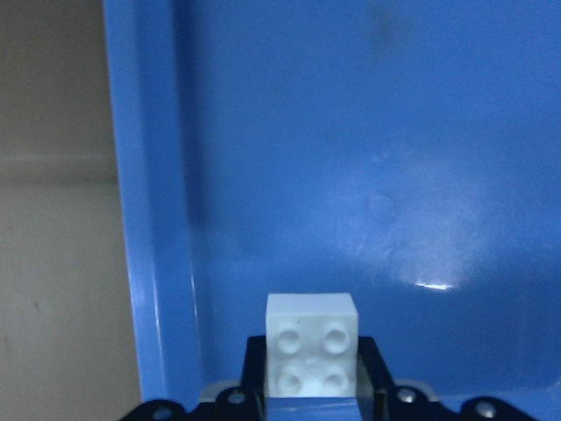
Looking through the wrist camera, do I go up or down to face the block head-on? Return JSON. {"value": "up"}
